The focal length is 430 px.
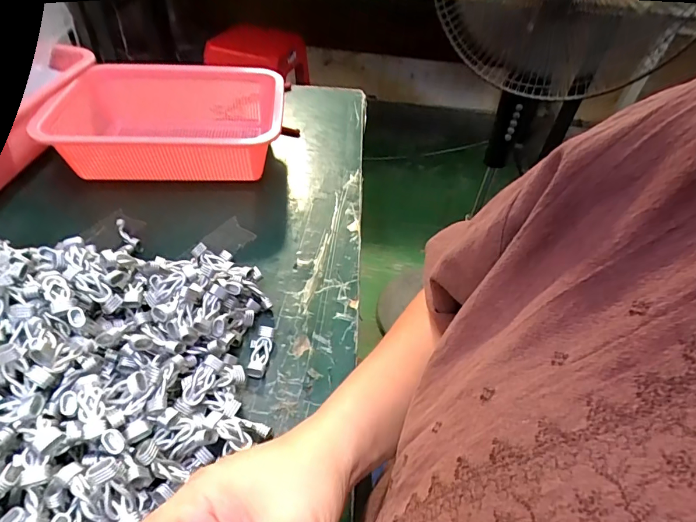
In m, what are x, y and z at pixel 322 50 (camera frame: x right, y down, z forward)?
(-0.107, -0.893, 1.830)

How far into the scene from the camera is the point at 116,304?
1.121 ft

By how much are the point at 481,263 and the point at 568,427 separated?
102 millimetres

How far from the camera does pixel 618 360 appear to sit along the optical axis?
6.10 inches

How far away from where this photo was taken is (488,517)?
160mm

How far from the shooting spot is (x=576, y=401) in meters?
0.159

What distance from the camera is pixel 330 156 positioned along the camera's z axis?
58.7 cm

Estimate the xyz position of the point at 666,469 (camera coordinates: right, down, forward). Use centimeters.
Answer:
(9.8, 6.4, 13.3)

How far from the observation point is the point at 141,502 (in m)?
0.268

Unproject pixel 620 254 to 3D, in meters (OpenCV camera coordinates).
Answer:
(0.108, -0.003, 0.171)

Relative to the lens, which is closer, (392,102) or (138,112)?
(138,112)

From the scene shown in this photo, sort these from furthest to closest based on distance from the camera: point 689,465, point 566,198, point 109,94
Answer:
1. point 109,94
2. point 566,198
3. point 689,465

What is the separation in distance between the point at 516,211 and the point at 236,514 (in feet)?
0.658

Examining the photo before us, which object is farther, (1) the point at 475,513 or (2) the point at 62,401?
(2) the point at 62,401

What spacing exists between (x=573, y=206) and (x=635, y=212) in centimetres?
2.5

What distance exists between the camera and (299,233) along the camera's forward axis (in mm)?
477

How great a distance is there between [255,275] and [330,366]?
0.112 meters

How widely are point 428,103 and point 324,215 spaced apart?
82.62 inches

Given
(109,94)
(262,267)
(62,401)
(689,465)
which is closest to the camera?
(689,465)

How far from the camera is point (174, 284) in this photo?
1.180 ft

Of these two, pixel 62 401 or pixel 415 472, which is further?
pixel 62 401

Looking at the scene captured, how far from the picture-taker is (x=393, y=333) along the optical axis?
32.6 centimetres

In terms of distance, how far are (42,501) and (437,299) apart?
264mm
